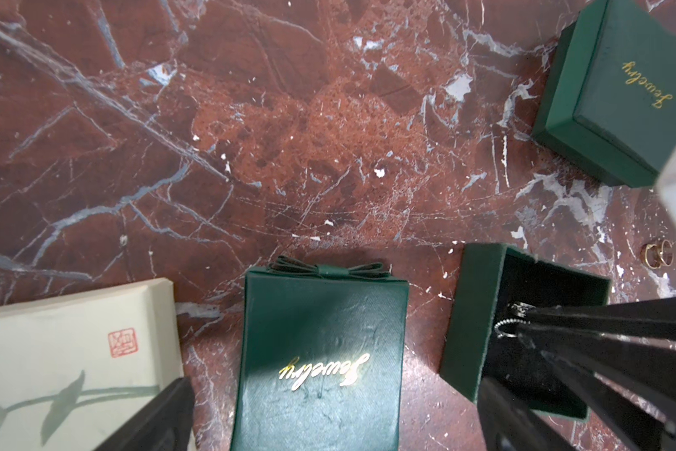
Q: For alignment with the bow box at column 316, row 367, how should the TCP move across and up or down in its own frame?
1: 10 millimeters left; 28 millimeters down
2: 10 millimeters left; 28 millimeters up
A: 1
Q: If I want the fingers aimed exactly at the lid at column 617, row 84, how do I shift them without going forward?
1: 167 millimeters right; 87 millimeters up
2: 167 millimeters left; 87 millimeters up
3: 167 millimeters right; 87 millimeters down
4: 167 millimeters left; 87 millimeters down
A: 1
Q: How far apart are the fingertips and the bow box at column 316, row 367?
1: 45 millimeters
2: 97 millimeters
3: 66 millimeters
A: 1
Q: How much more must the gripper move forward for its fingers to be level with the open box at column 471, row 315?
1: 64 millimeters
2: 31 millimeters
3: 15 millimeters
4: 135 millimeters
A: 1
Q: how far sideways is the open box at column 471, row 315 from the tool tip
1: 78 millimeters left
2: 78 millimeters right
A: 2
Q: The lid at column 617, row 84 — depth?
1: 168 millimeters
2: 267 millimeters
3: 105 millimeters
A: 1
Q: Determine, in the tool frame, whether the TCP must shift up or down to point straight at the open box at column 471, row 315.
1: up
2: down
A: 2
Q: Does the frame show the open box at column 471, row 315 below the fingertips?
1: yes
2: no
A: 2
